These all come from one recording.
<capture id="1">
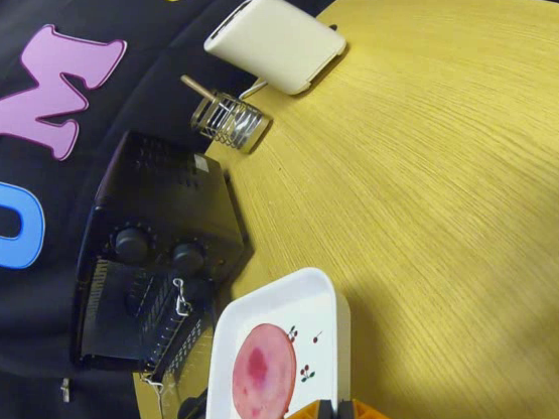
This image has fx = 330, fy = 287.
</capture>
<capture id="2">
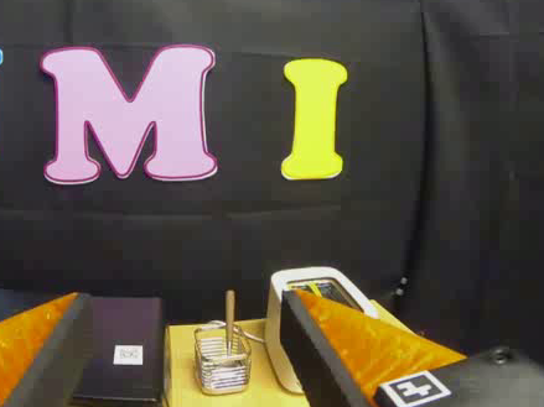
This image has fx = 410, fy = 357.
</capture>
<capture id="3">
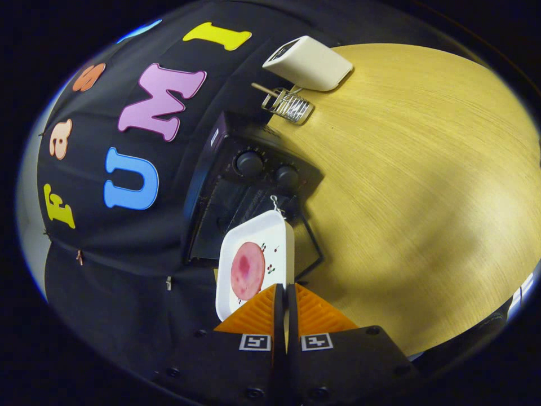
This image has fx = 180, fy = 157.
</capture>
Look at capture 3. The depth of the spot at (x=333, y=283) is 24.8 cm.
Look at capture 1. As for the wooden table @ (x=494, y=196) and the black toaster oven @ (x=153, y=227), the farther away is the black toaster oven.
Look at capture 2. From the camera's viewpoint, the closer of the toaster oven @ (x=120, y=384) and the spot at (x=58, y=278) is the toaster oven @ (x=120, y=384).
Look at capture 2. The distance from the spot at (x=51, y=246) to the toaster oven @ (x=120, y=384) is 54.2 cm.
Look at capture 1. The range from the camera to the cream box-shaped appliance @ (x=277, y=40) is 37.6 cm.
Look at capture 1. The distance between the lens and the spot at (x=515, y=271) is 15.5 cm.
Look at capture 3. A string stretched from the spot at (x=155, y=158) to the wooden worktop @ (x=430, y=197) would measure 89.3 cm.
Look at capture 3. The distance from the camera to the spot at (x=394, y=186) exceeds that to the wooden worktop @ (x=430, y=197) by 4.6 cm.
